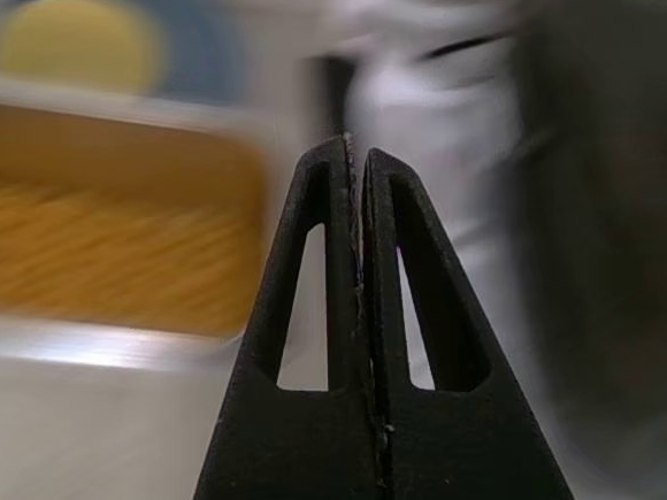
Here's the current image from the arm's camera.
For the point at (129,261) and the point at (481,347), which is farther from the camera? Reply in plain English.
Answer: Of the pair the point at (129,261) and the point at (481,347), the one farther out is the point at (129,261).
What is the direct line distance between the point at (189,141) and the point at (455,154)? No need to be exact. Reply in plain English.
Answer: A string stretched from the point at (189,141) to the point at (455,154) would measure 0.21 metres.
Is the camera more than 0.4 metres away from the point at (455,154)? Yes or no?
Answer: Yes
